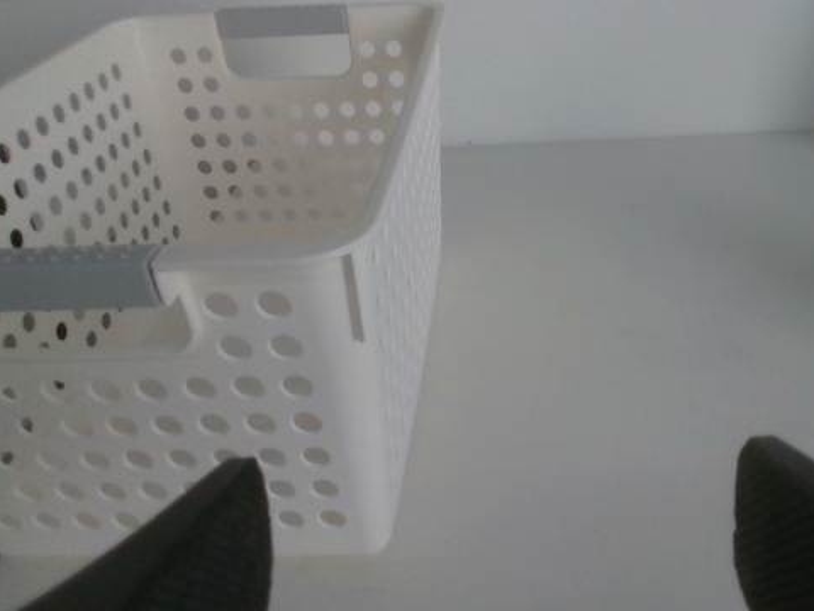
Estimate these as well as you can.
### If the gripper were to line up with the white perforated dustbin near (x=197, y=291), would it shift left or right?
left

### What's the forward offset of the white perforated dustbin near (x=197, y=291) from the fingertips along the tool axis?
roughly 0.098 m

